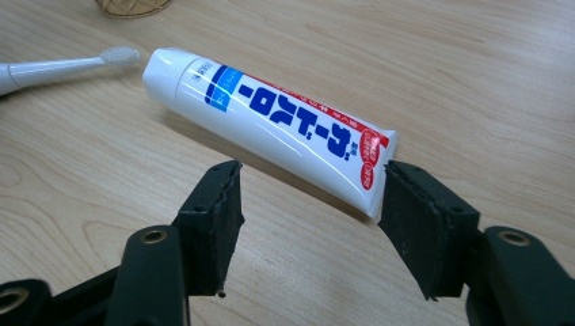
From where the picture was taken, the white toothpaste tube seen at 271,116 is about 16.2 cm away.
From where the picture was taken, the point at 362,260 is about 14.9 cm away.
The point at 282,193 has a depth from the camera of 16.9 cm.
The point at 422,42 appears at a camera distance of 24.8 cm.
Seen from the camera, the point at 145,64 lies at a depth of 22.8 cm.
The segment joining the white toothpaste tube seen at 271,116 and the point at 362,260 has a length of 8.9 cm.
